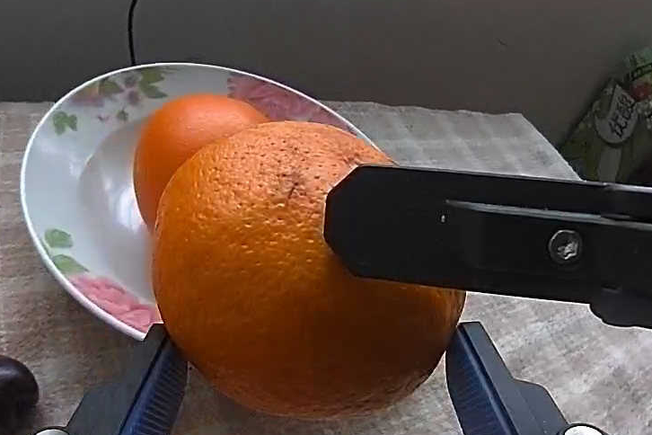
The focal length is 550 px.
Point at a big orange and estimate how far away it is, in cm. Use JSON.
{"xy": [255, 296], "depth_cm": 9.3}
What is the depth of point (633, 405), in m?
0.257
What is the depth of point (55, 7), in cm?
36.1
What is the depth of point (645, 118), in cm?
70.5
